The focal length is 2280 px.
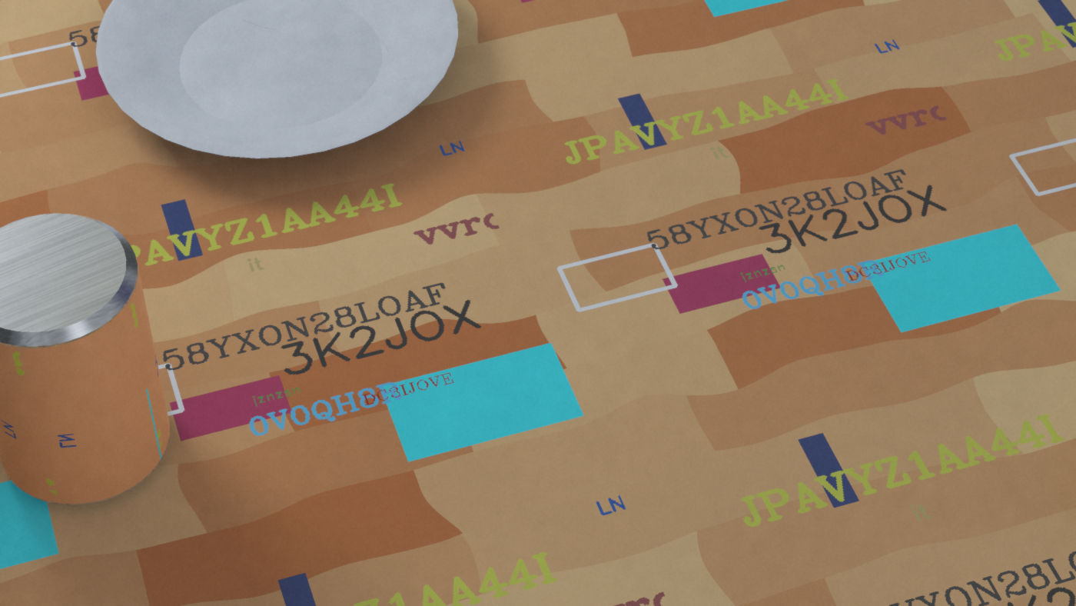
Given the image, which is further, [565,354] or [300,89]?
[300,89]

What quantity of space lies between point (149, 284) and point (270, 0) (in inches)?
8.06

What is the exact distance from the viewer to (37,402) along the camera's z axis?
92.5 centimetres

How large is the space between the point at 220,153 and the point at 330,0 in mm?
142

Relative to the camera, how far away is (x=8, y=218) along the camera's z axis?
1098 mm

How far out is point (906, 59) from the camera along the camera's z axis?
1.170 metres

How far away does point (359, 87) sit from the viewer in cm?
115.3

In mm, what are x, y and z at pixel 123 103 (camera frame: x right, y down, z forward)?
(-203, -98, 1121)

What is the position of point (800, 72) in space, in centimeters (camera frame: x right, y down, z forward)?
(13.4, -11.7, 116.4)

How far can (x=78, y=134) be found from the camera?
44.80 inches

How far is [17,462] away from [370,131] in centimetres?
24.8

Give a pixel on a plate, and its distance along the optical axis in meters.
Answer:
(273, 69), 1.163 meters

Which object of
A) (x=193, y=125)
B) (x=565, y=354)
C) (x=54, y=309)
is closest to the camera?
(x=54, y=309)

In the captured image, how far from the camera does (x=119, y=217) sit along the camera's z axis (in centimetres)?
109.8

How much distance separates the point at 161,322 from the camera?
105.1cm

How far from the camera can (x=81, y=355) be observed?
2.987 feet

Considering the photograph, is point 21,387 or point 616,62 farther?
point 616,62

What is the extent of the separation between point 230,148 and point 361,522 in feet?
0.739
